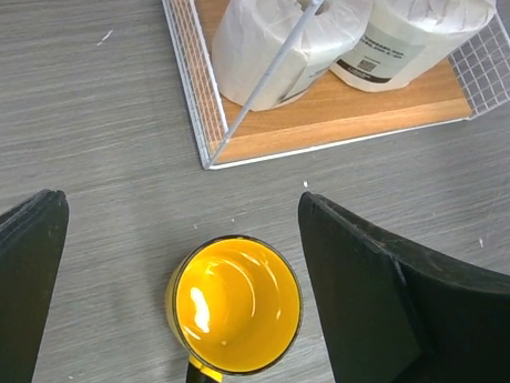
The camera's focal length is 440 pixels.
Tell me the gap between the fingertips and the white paper-wrapped paper towel roll at pixel (265, 8). Give it in inches. Answer: Approx. 8.4 in
Distance the end effector must still advance to draw even with the yellow mug, in inches? Answer: Approx. 2.1 in
quick check: the yellow mug left or right of the tool tip Answer: Right
